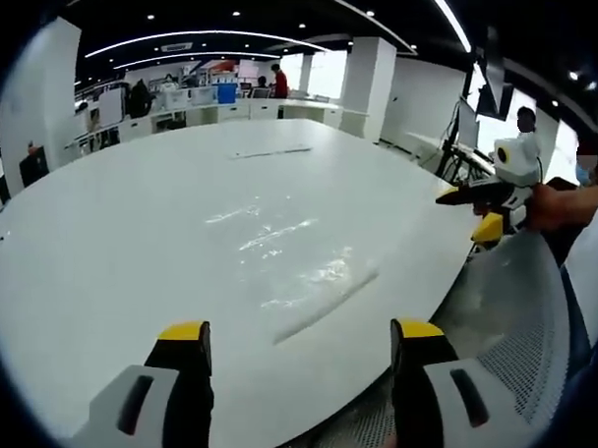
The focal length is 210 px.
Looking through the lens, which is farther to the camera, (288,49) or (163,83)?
(288,49)

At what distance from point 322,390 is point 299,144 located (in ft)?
2.393

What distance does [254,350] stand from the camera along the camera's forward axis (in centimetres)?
17.1

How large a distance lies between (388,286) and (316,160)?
0.450m

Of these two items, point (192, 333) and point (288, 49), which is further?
point (288, 49)

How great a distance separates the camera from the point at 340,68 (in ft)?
13.926

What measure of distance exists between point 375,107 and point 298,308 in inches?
188.01

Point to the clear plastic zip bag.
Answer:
(293, 270)

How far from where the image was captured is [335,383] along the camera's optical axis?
0.150 metres

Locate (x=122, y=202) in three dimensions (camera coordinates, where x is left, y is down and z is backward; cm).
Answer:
(38.0, -4.6, -32.6)

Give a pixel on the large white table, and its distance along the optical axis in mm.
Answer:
[126,216], 294 mm

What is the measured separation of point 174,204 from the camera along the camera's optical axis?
1.121 feet

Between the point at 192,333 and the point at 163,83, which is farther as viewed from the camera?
the point at 163,83

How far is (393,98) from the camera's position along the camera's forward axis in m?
4.132

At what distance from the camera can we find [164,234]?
27.8 cm

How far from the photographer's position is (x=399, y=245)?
330 mm

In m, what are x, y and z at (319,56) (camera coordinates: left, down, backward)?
(-0.605, -4.983, -4.674)

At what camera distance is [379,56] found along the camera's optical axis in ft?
10.136

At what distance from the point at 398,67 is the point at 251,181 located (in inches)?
222.48
